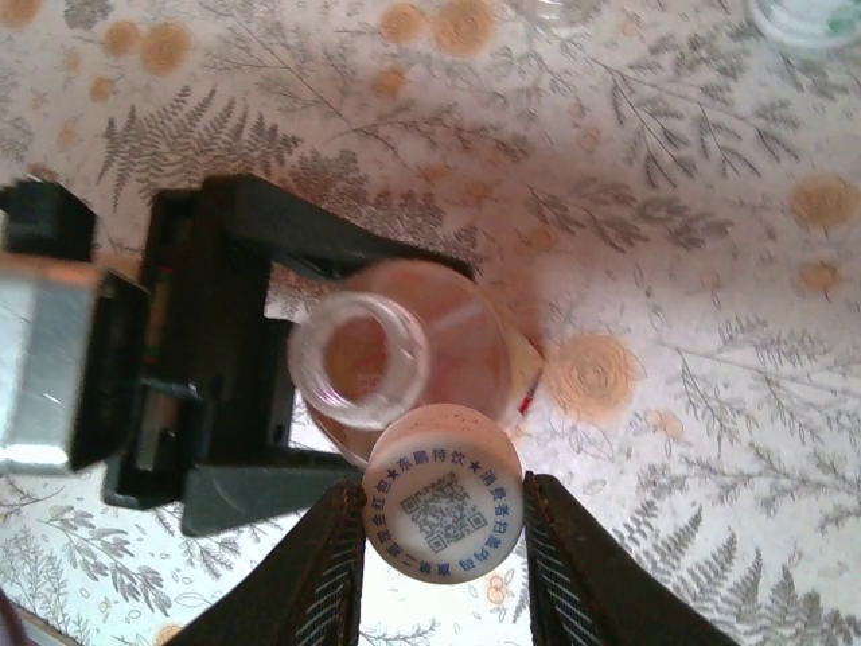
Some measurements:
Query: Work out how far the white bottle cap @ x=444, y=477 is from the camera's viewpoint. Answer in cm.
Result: 8.9 cm.
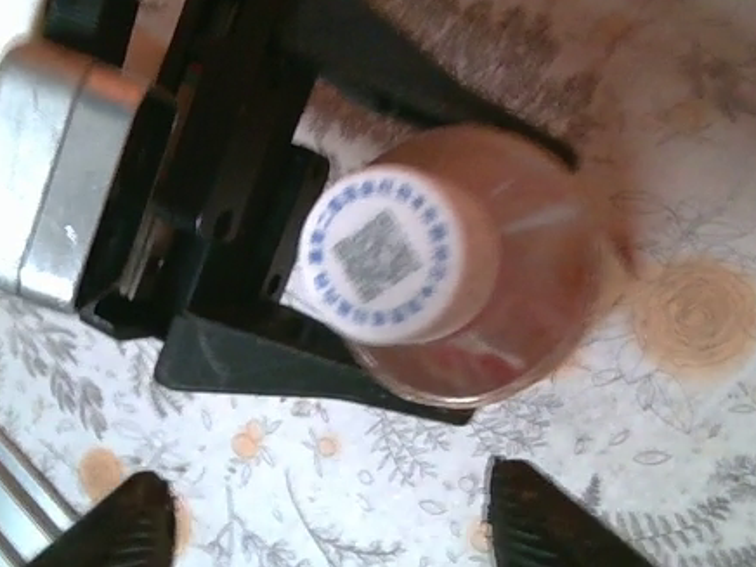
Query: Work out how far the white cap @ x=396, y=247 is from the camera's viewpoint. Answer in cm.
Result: 10.8 cm.
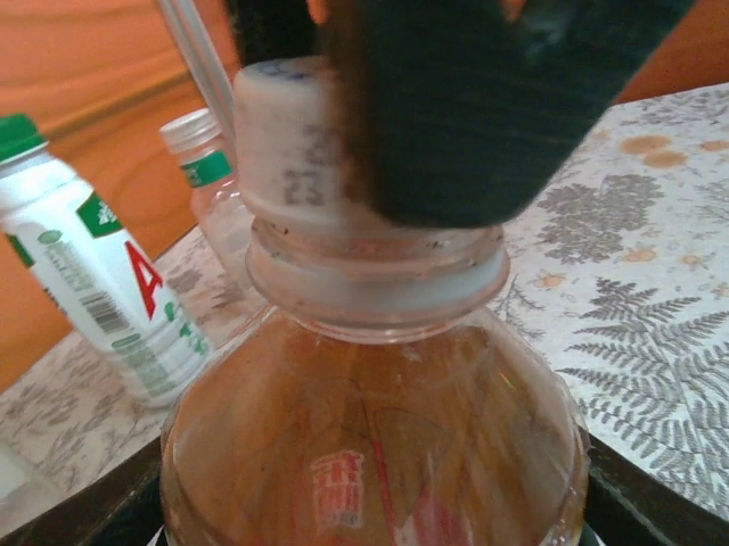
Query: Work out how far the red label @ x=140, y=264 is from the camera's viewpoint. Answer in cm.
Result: 28.4 cm.
